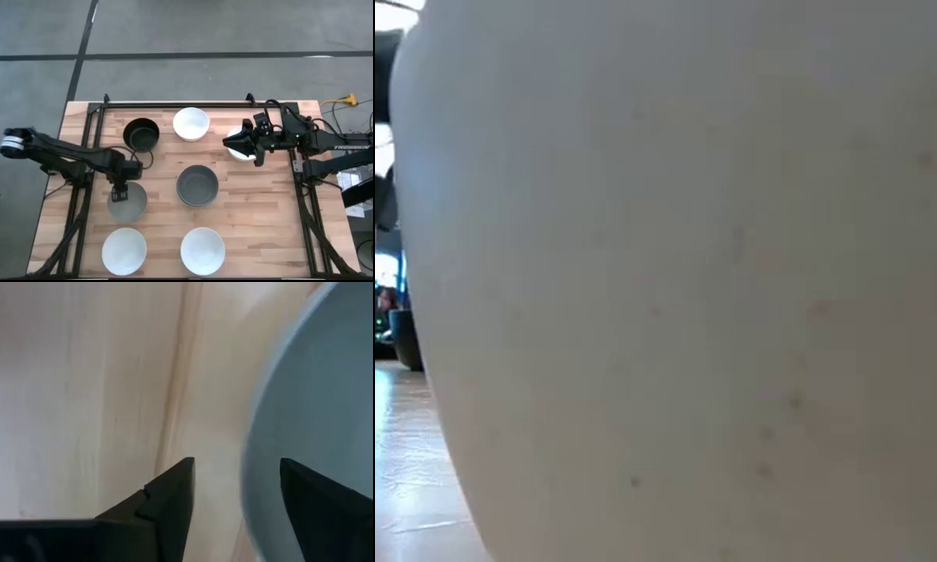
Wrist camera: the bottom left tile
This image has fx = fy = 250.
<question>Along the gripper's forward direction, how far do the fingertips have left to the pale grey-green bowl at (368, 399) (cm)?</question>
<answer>Around 5.0 cm forward.</answer>
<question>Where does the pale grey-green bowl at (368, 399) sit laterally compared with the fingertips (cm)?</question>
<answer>8.2 cm right to line up with the pale grey-green bowl at (368, 399).</answer>
